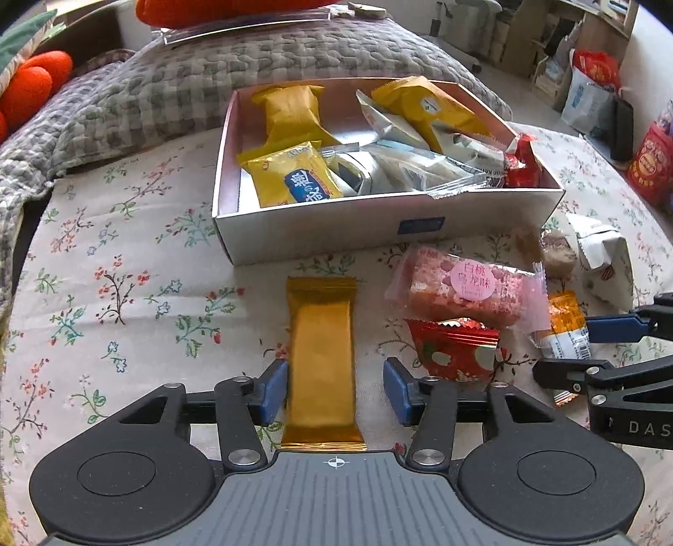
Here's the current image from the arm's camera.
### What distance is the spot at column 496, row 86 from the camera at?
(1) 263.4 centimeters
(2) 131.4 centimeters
(2) 131.4 centimeters

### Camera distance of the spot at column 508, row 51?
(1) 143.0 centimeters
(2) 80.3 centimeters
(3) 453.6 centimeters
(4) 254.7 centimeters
(1) 143.0 centimeters

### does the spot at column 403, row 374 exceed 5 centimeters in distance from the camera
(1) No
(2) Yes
(2) Yes

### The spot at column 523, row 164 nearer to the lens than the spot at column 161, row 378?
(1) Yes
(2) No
(2) No

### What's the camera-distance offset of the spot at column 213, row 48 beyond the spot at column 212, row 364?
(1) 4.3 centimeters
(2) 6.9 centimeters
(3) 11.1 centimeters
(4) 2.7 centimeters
(3) 11.1 centimeters

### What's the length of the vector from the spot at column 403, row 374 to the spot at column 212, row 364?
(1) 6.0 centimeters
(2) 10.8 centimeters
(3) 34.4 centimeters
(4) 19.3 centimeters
(2) 10.8 centimeters

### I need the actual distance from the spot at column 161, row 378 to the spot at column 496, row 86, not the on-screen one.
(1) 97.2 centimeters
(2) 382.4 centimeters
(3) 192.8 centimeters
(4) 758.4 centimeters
(3) 192.8 centimeters

